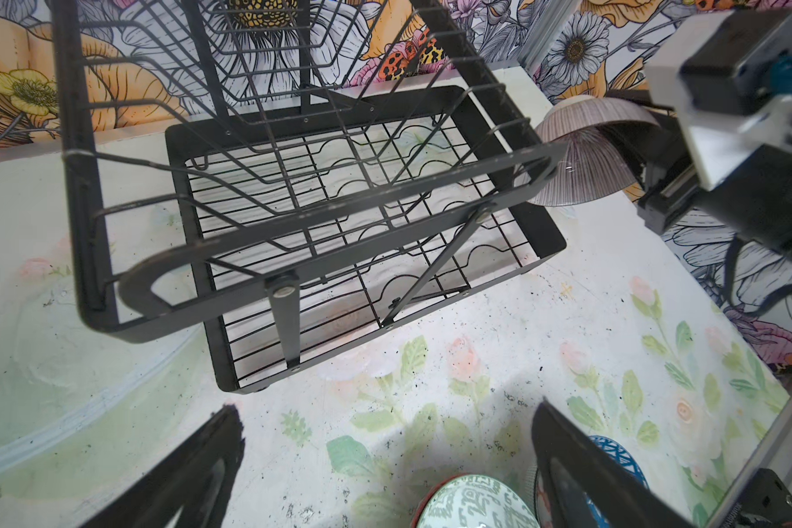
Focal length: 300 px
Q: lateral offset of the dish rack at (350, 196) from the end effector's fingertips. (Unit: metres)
0.011 m left
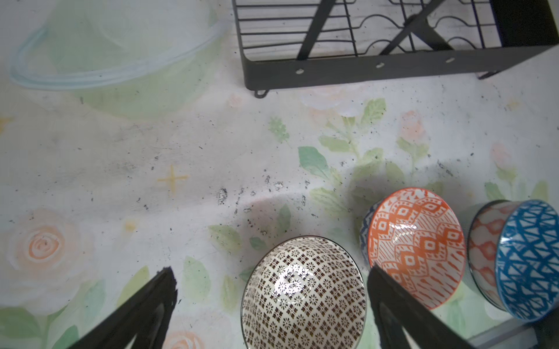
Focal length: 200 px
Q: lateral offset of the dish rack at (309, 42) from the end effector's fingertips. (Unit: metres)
0.036 m right
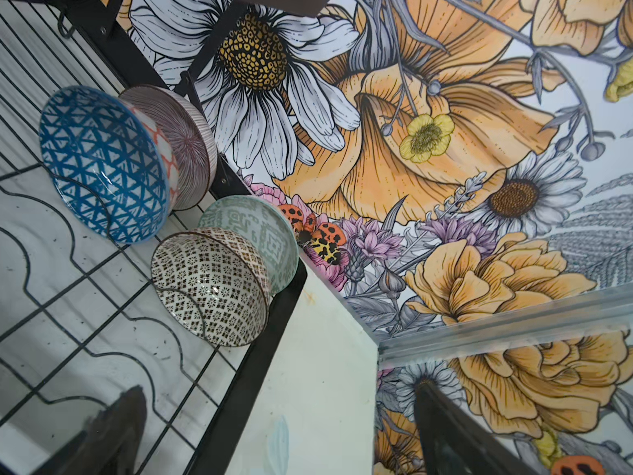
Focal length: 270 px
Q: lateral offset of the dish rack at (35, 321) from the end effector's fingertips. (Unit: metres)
0.183 m left
